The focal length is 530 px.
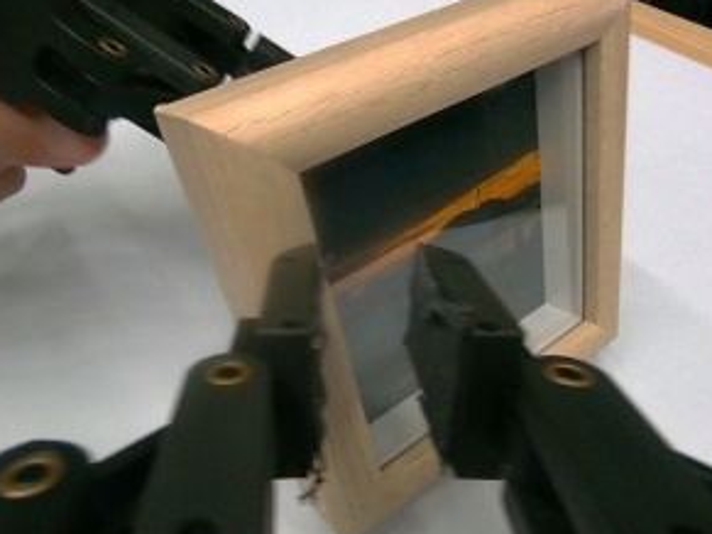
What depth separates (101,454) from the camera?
166mm

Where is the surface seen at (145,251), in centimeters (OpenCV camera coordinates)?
(-9.2, -0.7, 22.5)

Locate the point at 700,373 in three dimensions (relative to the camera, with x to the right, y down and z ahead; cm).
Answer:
(12.2, 3.8, 19.8)

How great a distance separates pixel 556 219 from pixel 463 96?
81 mm

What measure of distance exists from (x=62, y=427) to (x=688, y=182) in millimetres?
293

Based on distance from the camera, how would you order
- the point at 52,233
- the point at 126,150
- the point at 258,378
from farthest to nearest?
the point at 126,150 → the point at 52,233 → the point at 258,378

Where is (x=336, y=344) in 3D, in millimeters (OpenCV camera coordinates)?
(-4, 15, 106)

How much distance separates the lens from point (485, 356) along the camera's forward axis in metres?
0.072

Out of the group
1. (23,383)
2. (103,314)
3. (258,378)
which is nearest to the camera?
(258,378)

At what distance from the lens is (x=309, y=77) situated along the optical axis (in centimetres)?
8.6

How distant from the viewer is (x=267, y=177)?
8.4 cm

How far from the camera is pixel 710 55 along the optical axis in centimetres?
39.6

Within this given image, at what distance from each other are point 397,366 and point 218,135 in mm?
77

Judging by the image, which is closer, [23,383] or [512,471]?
[512,471]

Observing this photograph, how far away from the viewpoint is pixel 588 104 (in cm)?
14.0

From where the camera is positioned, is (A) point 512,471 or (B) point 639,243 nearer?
(A) point 512,471

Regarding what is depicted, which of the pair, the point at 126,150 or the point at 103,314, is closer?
the point at 103,314

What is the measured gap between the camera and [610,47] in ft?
0.429

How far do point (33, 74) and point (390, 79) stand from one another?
8.3 cm

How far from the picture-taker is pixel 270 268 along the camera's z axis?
3.52 inches

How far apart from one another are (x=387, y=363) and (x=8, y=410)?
137 millimetres

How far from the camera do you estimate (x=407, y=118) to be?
96mm
